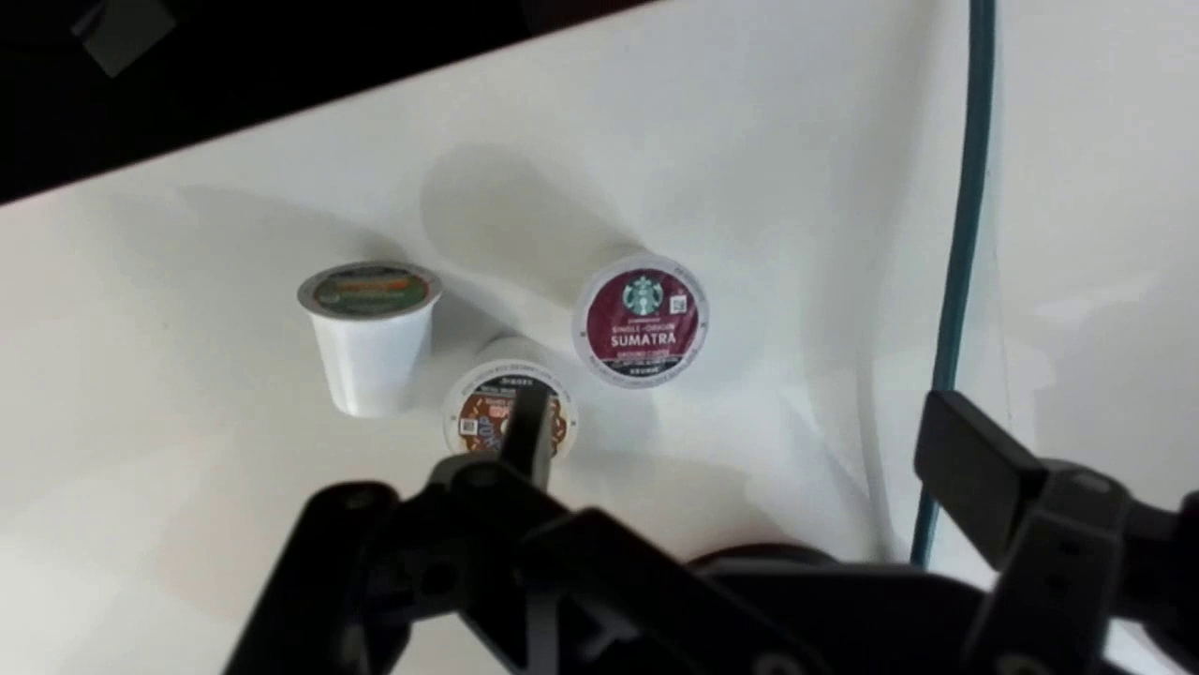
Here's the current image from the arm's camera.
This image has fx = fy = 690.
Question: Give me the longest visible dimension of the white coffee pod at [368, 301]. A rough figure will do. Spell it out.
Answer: Fifty-seven millimetres.

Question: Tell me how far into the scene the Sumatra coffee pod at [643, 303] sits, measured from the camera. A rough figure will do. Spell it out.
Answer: Two hundred fifty-three millimetres.

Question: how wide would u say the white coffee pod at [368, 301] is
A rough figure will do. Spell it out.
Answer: Forty millimetres.

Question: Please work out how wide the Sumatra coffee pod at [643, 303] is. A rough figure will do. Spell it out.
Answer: Fifty millimetres.

